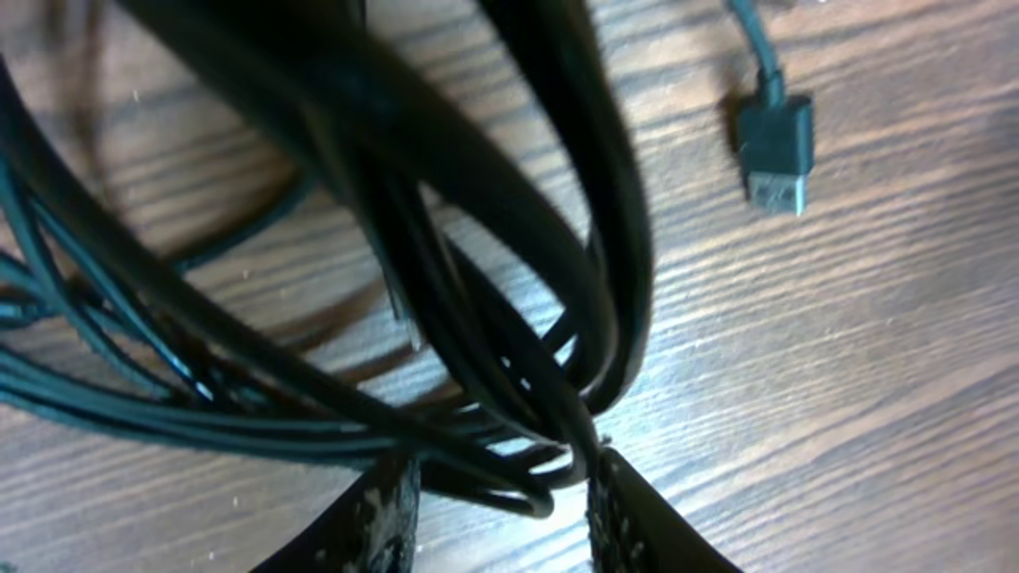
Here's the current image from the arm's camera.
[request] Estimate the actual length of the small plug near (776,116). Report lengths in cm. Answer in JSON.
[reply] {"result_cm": 3.0}
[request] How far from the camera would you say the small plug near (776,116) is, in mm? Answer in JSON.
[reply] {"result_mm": 116}
